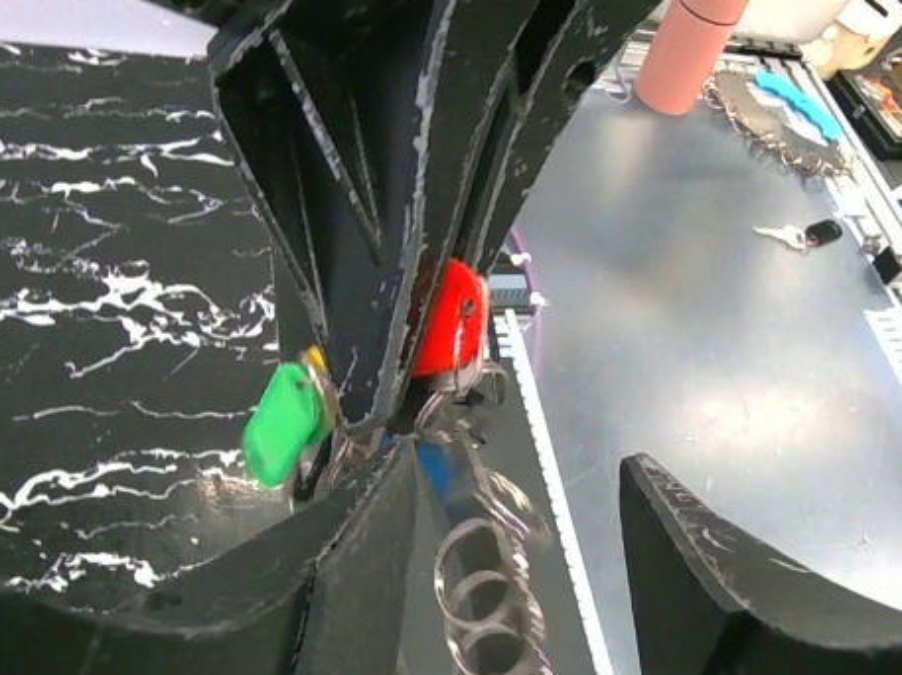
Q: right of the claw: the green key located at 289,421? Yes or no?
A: No.
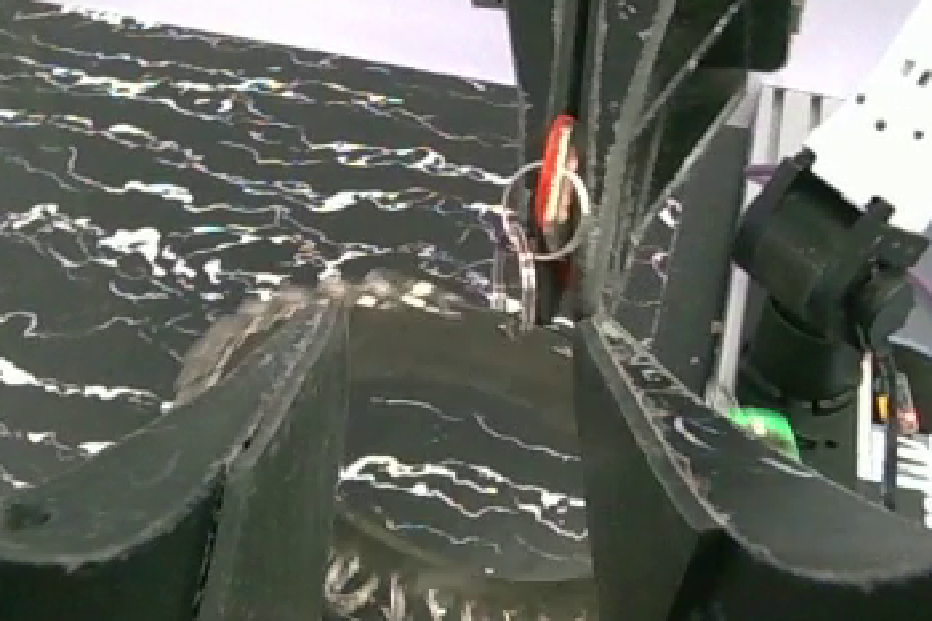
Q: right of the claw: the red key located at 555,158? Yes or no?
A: Yes.
